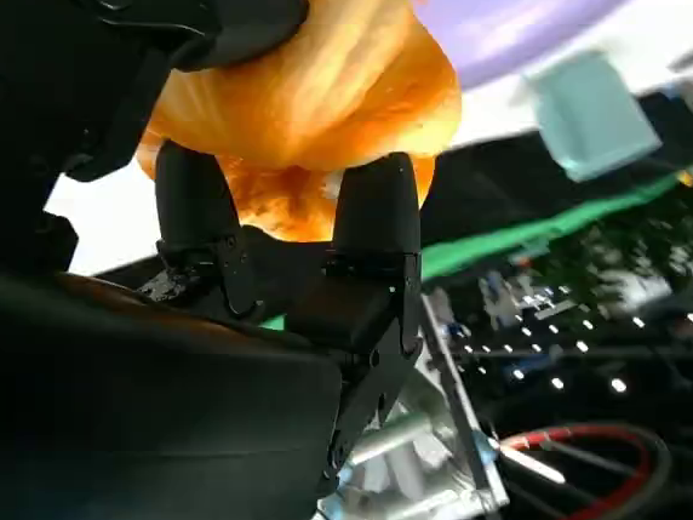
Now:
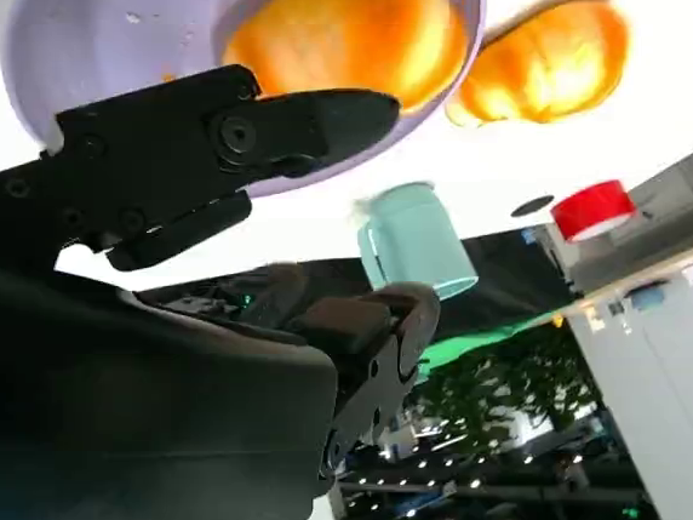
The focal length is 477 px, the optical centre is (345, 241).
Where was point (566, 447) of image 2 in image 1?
[682, 308]
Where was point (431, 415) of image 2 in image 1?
[537, 284]
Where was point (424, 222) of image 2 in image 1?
[600, 91]
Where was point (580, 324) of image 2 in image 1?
out of view
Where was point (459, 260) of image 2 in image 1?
[636, 123]
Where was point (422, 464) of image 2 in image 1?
[527, 332]
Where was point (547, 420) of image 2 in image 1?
[662, 280]
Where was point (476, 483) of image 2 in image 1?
[584, 345]
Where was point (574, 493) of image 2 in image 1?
[690, 351]
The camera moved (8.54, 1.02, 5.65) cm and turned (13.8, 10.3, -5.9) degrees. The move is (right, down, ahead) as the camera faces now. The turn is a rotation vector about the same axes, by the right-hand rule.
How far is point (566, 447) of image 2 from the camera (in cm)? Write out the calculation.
Match in image 1: (682, 308)
Lens distortion: small
Corrected for the turn = (682, 308) rotated by (-13.8, -10.3, 5.9) degrees = (571, 448)
Disparity in x = 571 - 566 = 5 px, too small to triangulate
Depth by eye ~ 430.4 cm
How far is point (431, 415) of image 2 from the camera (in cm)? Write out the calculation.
Match in image 1: (537, 284)
Lens distortion: small
Corrected for the turn = (537, 284) rotated by (-13.8, -10.3, 5.9) degrees = (439, 415)
Disparity in x = 439 - 431 = 8 px, too small to triangulate
Depth by eye ~ 428.3 cm
